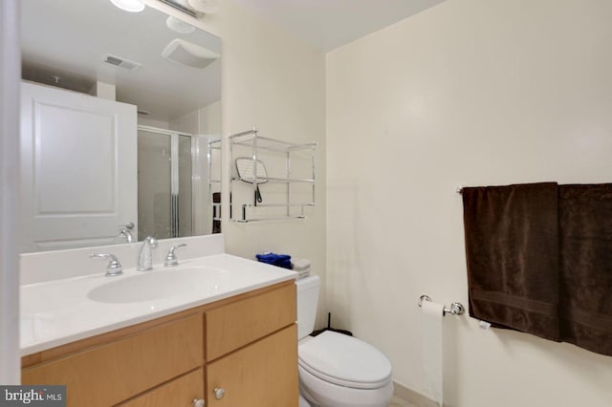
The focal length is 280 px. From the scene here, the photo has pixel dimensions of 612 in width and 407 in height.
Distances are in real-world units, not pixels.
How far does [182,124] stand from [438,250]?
1.48 metres

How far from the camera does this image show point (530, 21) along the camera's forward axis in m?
1.27

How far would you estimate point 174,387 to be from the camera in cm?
75

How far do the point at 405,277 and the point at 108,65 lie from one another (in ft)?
5.86

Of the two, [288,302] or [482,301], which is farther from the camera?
[482,301]

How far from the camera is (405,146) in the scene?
1651 mm

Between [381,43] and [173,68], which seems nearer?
[173,68]

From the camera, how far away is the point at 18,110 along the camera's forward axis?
0.30m

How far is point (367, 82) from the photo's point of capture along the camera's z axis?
1.81 meters

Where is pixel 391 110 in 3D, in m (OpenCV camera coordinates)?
(0.52, -0.57, 1.71)

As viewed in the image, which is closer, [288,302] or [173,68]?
[288,302]

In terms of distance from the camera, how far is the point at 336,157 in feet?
6.57

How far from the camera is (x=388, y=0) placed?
4.88 ft

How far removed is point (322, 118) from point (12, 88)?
185 centimetres

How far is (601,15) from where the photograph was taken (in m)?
1.12

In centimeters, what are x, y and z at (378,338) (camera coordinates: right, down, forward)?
(46, 86, 177)

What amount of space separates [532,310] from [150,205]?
171cm

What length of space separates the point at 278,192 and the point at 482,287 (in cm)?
118

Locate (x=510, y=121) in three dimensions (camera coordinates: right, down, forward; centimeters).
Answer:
(96, -38, 132)

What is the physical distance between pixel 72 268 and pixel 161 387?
61cm

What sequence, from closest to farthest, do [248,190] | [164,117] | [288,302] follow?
[288,302] → [164,117] → [248,190]

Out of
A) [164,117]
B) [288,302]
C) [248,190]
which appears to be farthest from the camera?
[248,190]

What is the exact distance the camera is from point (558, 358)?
1.20m
